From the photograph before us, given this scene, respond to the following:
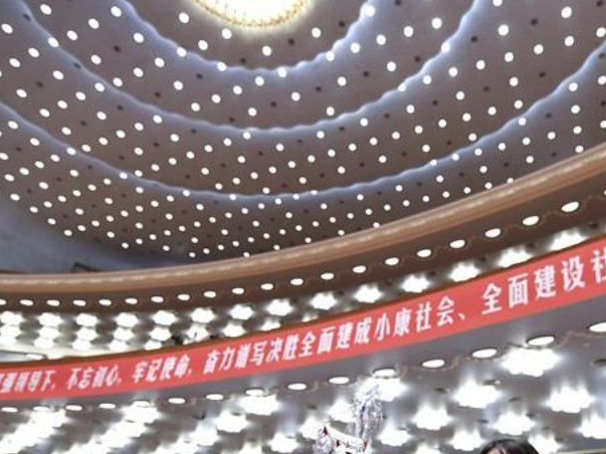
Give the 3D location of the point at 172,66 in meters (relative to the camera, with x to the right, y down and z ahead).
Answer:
(-2.91, -3.70, 12.38)

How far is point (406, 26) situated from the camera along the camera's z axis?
10.4 meters

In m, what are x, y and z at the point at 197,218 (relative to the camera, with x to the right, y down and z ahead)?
(-3.12, -0.24, 16.27)

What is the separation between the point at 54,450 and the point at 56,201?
23.6 feet

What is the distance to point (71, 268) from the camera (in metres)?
17.9

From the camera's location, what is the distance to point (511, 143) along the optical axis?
1163 centimetres

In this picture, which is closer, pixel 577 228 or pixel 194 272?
pixel 577 228

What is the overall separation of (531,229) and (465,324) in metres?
5.41

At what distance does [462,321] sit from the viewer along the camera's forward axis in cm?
555

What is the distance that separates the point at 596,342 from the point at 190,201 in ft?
40.5

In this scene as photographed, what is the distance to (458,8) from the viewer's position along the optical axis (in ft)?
31.9

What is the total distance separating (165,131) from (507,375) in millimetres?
10417

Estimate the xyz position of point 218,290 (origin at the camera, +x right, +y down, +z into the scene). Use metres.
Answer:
(-2.04, 1.64, 13.27)

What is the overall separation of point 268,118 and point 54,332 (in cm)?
912

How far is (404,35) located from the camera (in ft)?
34.5

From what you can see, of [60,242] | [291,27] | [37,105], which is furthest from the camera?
[60,242]

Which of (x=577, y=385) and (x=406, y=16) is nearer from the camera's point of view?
(x=577, y=385)

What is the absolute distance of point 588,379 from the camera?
21.1ft

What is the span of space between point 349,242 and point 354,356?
5095mm

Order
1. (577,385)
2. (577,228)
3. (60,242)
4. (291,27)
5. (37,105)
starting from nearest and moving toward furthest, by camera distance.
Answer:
(577,385) < (577,228) < (291,27) < (37,105) < (60,242)

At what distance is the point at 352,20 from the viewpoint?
35.1 feet

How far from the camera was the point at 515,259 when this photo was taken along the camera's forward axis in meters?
10.5

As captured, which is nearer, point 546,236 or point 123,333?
point 546,236
